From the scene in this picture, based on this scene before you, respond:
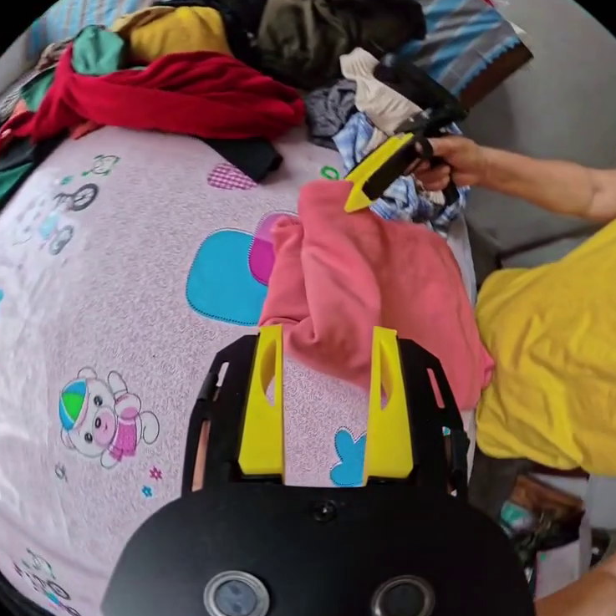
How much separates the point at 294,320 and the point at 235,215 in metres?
0.199

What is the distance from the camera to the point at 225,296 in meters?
0.304

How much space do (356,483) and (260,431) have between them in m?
0.306

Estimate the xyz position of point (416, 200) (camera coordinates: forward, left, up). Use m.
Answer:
(0.434, -0.222, 0.229)

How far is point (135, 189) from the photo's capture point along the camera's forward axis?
0.293 metres

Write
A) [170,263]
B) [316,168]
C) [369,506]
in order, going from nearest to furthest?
1. [369,506]
2. [170,263]
3. [316,168]

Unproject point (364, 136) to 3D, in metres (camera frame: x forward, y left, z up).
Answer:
(0.409, -0.112, 0.356)

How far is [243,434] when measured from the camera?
69mm

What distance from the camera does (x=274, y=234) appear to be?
339 mm

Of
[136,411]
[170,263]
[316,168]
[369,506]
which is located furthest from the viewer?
[316,168]

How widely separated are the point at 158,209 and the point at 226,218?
10.7 centimetres

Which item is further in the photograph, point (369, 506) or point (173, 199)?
point (173, 199)

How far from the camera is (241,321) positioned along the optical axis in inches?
11.88

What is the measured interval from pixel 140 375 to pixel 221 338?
11.4 cm

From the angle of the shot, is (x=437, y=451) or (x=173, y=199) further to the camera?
(x=173, y=199)

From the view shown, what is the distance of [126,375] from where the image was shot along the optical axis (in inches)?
9.08

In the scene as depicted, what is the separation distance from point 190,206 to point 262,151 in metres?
0.153

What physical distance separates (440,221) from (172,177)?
563 millimetres

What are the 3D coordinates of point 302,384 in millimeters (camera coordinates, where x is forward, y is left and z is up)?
(308, 7, -102)

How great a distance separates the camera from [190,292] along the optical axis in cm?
28.9

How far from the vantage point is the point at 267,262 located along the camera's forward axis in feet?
1.113

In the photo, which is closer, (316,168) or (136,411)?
(136,411)

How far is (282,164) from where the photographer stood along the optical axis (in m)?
0.405
